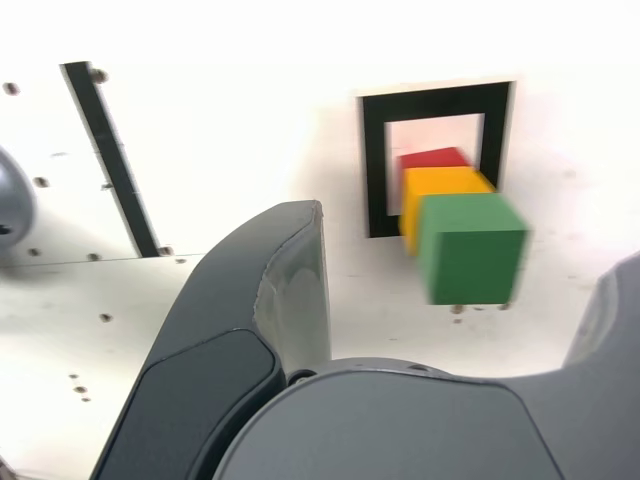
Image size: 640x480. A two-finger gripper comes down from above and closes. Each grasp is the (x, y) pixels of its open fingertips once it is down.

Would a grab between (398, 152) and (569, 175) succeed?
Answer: No

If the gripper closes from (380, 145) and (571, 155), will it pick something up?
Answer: No

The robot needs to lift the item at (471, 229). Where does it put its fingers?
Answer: [[372, 232], [544, 237]]

